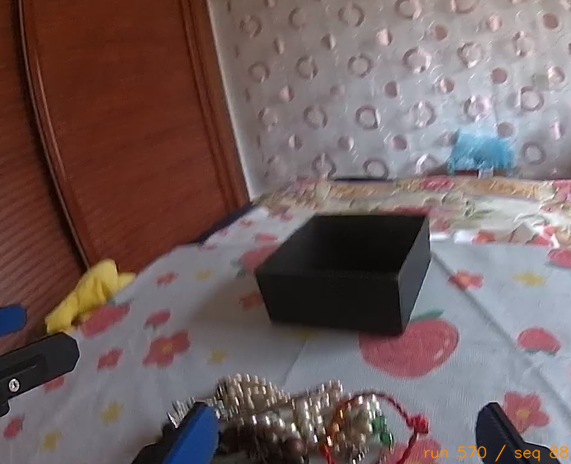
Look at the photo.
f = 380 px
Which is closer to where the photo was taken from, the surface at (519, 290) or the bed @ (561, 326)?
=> bed @ (561, 326)
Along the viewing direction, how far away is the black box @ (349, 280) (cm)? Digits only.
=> 27.8
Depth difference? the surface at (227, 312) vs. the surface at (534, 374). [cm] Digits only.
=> 17.8
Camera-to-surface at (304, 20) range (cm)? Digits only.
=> 199.5
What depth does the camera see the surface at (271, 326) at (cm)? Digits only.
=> 33.7
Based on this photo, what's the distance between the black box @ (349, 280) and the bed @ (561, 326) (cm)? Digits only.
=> 18.0
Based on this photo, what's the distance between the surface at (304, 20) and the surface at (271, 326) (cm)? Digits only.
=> 215.1
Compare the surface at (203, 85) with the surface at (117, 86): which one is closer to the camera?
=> surface at (117, 86)
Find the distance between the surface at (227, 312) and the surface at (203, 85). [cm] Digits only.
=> 123.6
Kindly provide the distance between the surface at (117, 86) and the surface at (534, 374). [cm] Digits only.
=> 121.7
